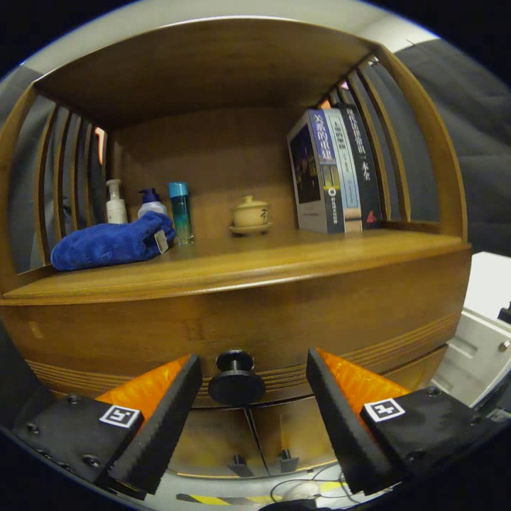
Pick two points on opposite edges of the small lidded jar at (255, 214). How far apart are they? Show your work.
Real span ~ 7.2 cm
Opposite edges: (232, 217), (269, 213)
Span in pixels = sqrt((269 - 232)**2 + (217 - 213)**2) = 37 px
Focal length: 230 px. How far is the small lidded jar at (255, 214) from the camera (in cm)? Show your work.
Distance = focal length * real span / span in pixels = 230 * 7.2 / 37 = 44.8 cm
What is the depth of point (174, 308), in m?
0.171
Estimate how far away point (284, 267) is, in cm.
18.1
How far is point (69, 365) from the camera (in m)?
0.176
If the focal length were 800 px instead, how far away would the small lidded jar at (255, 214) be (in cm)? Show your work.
Distance = focal length * real span / span in pixels = 800 * 7.2 / 37 = 155.7 cm
